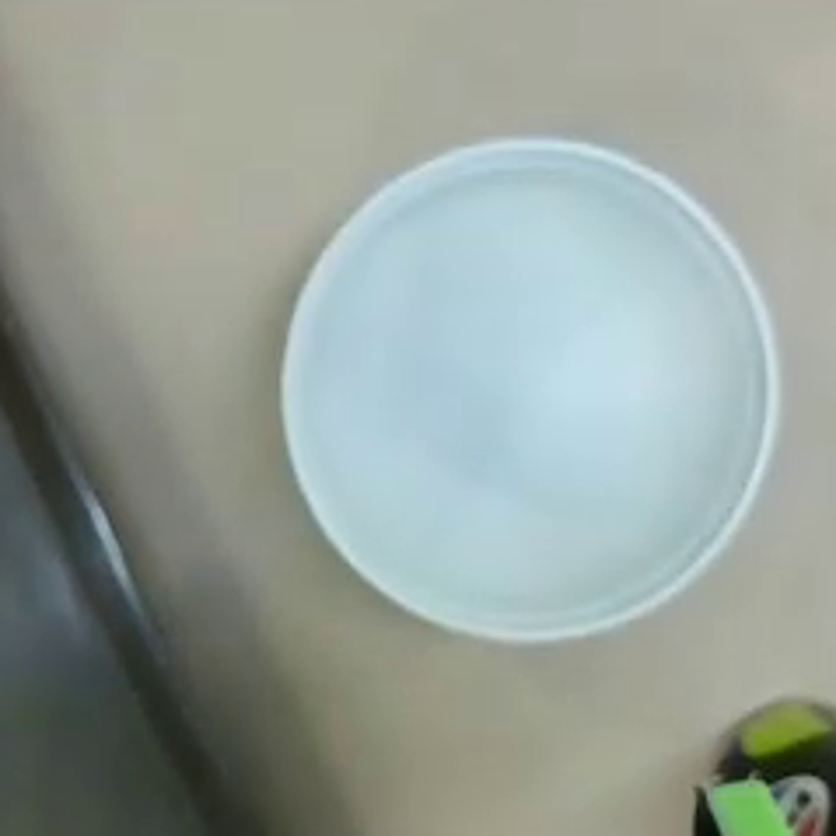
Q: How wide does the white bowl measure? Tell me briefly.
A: About 11.3 cm.
